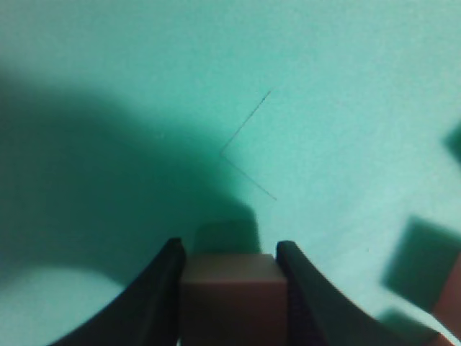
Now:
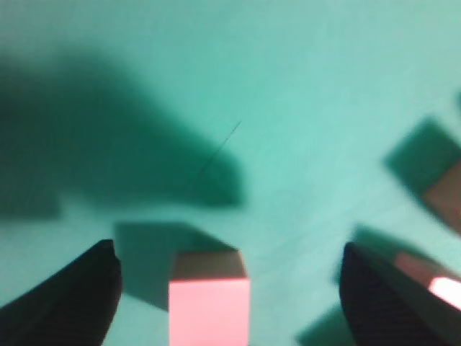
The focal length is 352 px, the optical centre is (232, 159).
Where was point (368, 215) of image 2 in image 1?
[425, 205]
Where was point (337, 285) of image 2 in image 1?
[388, 289]
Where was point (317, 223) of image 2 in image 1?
[364, 214]
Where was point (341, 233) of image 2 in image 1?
[393, 226]
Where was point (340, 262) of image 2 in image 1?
[391, 261]
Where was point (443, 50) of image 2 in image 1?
out of view
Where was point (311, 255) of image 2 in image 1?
[357, 253]
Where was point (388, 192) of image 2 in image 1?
[450, 177]
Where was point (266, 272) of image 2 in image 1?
hidden
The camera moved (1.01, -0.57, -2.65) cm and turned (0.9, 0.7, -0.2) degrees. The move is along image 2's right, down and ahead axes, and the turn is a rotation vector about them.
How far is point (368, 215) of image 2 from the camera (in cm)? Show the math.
Same point in image 1: (425, 205)
Lens distortion: small
With the camera's turn undone = (425, 205) rotated by (-0.9, -0.7, 0.2) degrees = (420, 211)
Parallax in x = 420 - 368 = 52 px
Pixels from centre = 420 - 232 = 188 px
Depth = (focal length * move right - pixels from centre * move ahead) / parallax = (352 * 1.01 - 188 * (-2.65)) / 52 = (355.52 - (-498.2)) / 52 = 853.72 / 52 = 16.4 cm
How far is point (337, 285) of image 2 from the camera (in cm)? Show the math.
Same point in image 1: (388, 289)
Lens distortion: small
With the camera's turn undone = (388, 289) rotated by (-0.9, -0.7, 0.2) degrees = (383, 295)
Parallax in x = 383 - 337 = 46 px
Pixels from centre = 383 - 232 = 151 px
Depth = (focal length * move right - pixels from centre * move ahead) / parallax = (352 * 1.01 - 151 * (-2.65)) / 46 = (355.52 - (-400.15)) / 46 = 755.67 / 46 = 16.4 cm
